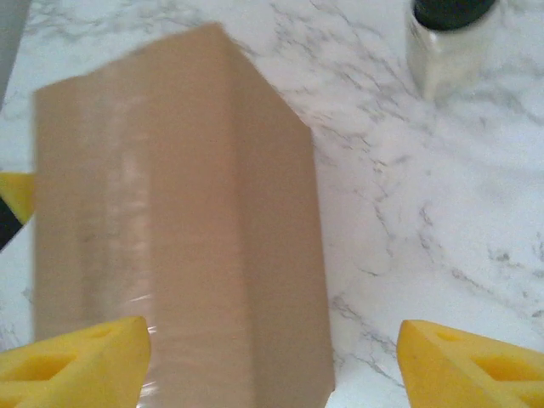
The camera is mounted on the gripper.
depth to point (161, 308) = 6.1 in
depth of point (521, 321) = 9.3 in
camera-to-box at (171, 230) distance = 6.1 in
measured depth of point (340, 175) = 11.6 in
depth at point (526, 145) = 9.7 in
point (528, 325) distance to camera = 9.3 in
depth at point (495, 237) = 9.8 in
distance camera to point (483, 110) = 10.2 in
